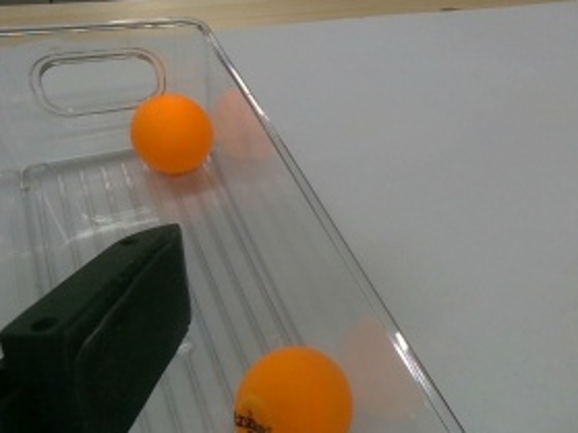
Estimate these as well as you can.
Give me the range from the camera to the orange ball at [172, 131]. 8.5in
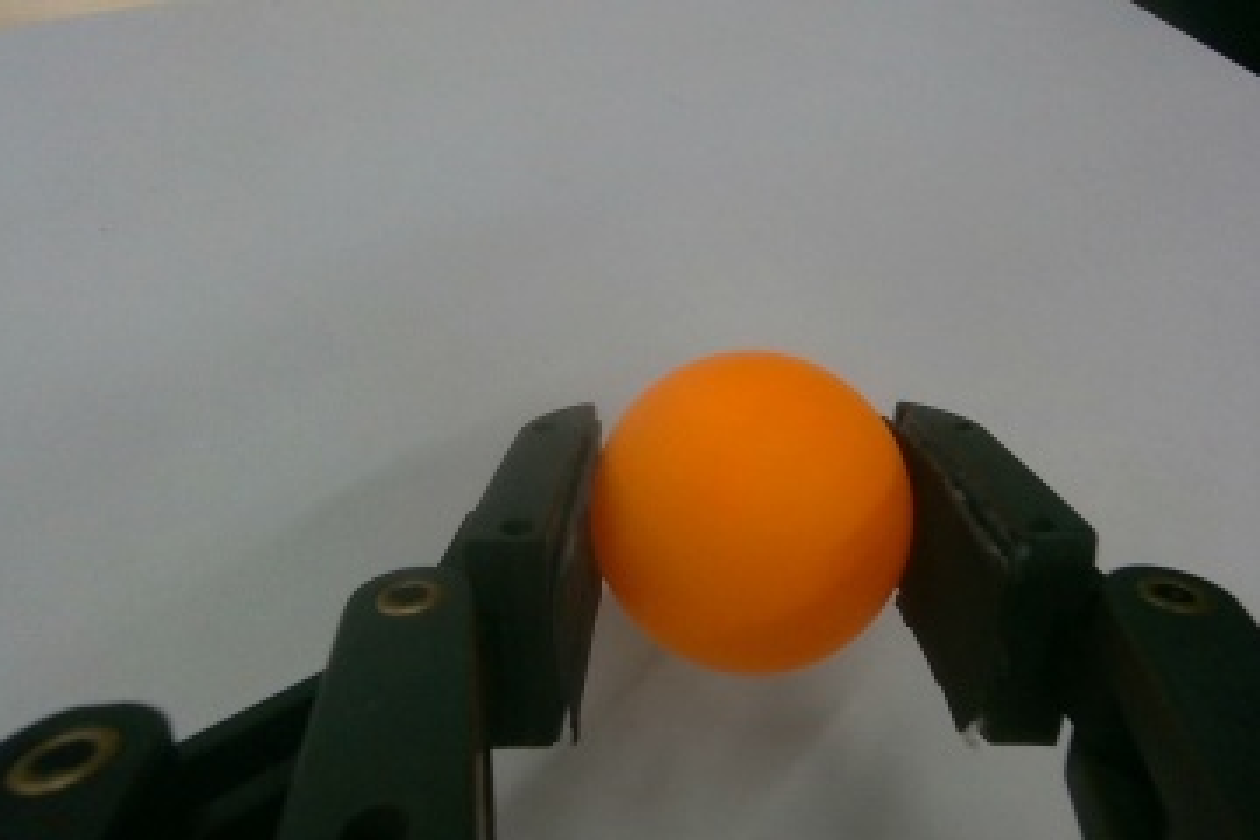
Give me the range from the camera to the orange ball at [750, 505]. 2.7in
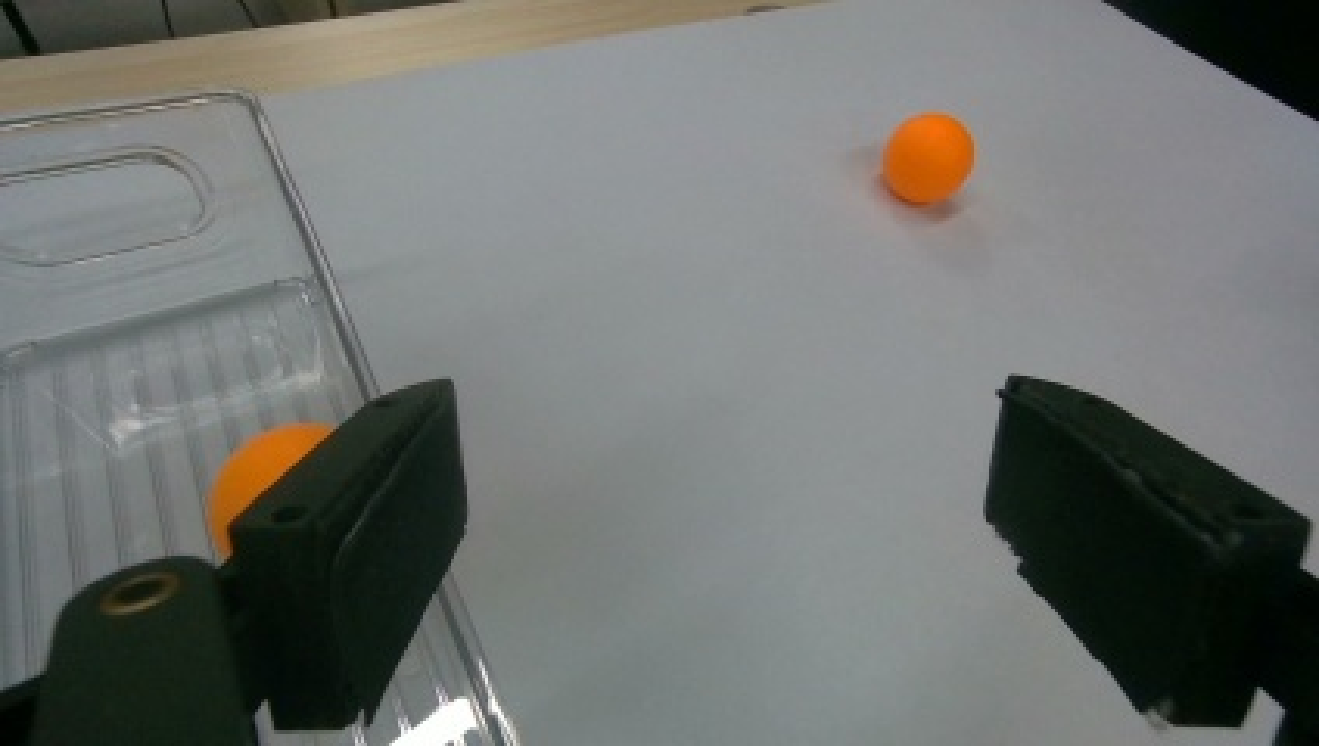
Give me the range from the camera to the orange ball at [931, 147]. 11.7in
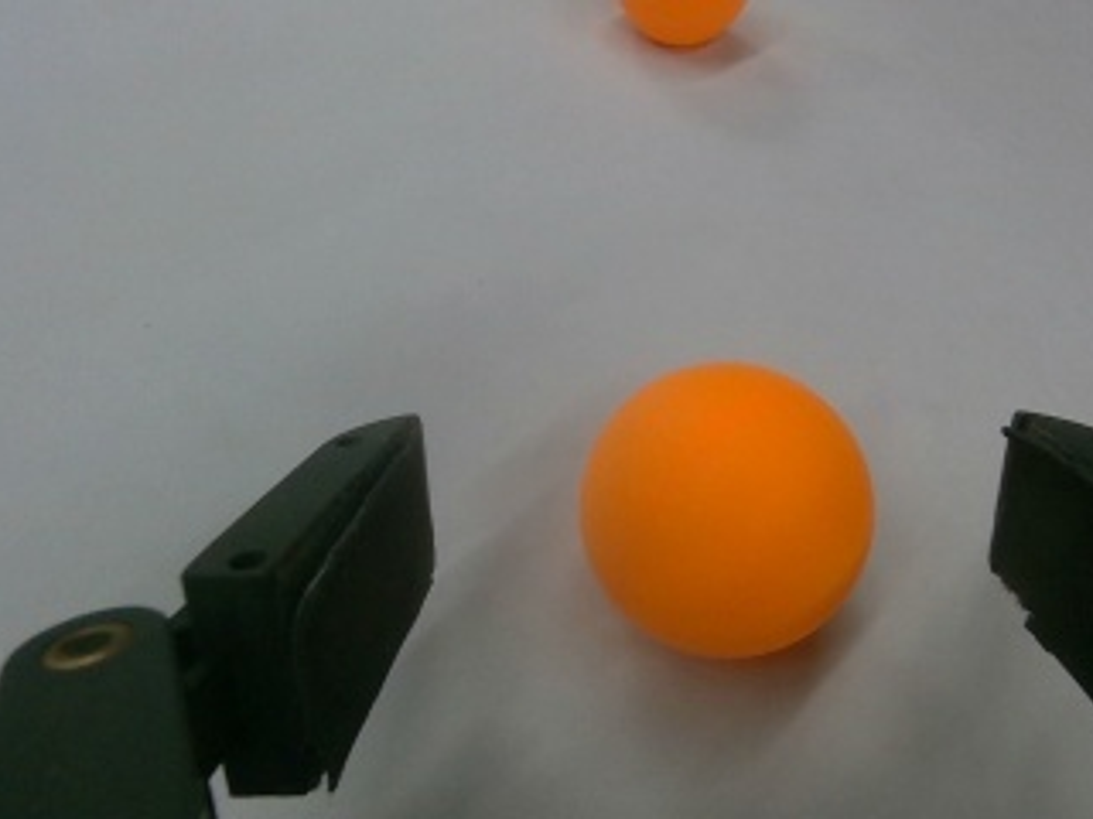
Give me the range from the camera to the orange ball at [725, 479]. 3.4in
